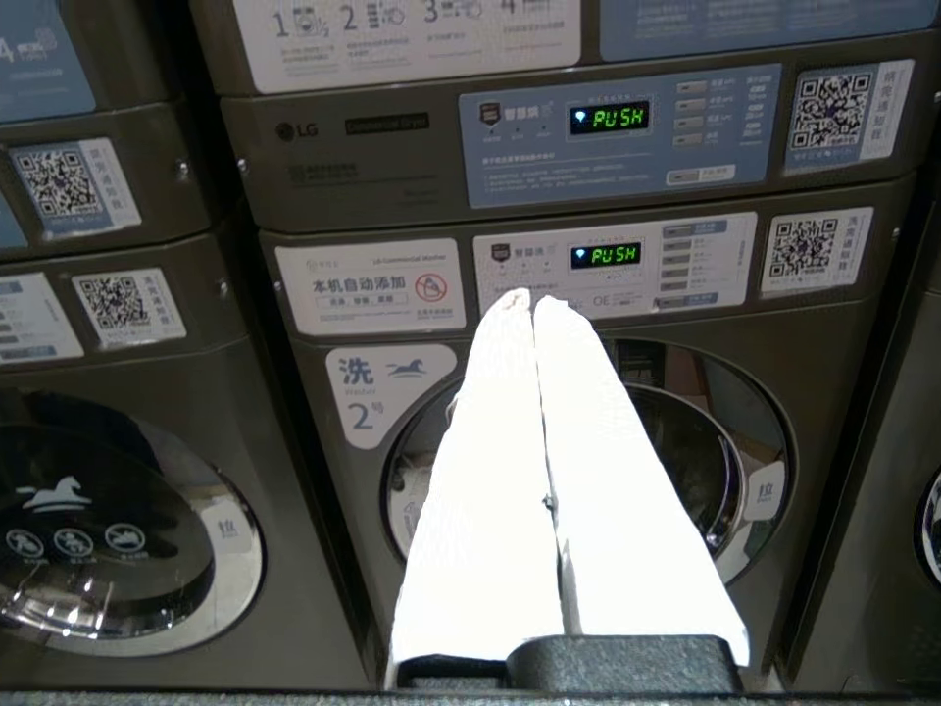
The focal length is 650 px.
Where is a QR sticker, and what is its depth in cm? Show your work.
Pixel: (125, 297)
Edge pixels: (87, 312), (173, 303)
Size in the image = √((173 - 87)² + (312 - 303)²) = 86 px
True size ≈ 9.4 cm
Depth = focal length · true size / size in the image = 650 · 9.4 / 86 = 71.0 cm
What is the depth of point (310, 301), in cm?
69.2
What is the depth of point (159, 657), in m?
1.053
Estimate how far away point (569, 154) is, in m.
0.589
